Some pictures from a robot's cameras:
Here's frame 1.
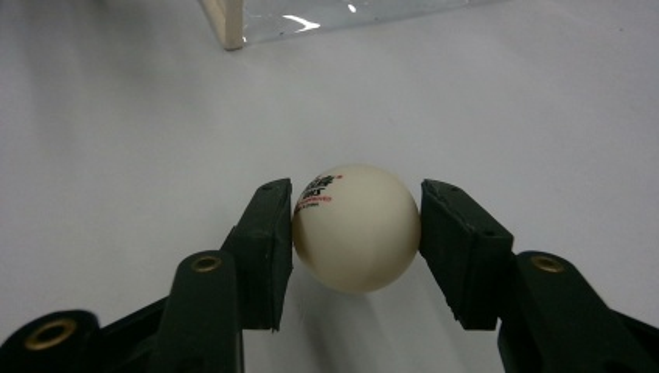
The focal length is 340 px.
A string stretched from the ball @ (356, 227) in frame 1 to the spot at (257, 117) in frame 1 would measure 11 centimetres.
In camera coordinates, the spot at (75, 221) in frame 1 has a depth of 13 centimetres.
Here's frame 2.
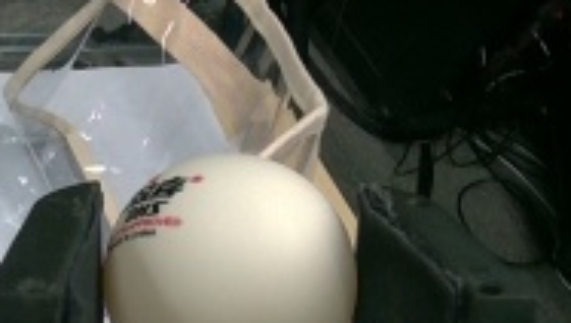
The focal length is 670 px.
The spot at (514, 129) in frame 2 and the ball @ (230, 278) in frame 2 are 203 centimetres apart.
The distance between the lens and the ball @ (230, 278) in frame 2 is 8 centimetres.
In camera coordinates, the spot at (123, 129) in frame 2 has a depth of 47 centimetres.
